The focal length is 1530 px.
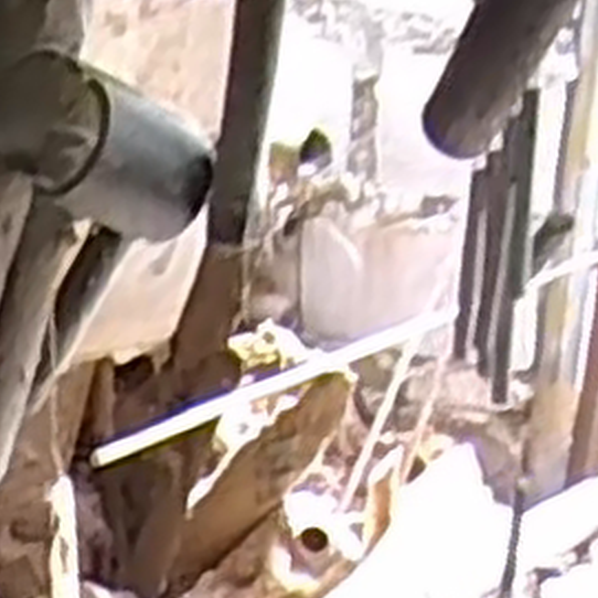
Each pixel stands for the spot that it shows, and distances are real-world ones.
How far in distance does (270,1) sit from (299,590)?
31.38 inches

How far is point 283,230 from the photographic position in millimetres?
2337

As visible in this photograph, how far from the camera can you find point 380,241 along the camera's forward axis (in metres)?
2.327

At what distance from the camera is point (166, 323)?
4.915ft

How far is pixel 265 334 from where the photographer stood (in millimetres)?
2107

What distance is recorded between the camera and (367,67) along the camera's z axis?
7.346 ft

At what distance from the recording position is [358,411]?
219.9 centimetres

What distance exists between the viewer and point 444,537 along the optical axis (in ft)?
5.577

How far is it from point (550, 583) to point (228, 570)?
563mm

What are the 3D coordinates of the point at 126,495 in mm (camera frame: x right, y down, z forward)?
(-186, 212, 1638)

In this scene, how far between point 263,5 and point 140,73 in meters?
0.439

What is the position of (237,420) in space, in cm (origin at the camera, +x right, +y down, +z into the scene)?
(-6.0, 11.8, 148.0)

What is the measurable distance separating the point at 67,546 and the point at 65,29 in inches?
11.76

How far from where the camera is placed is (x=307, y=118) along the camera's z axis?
2296 millimetres

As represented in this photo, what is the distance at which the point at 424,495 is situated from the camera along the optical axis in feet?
5.606

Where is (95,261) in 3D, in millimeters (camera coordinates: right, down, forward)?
(-118, -22, 892)
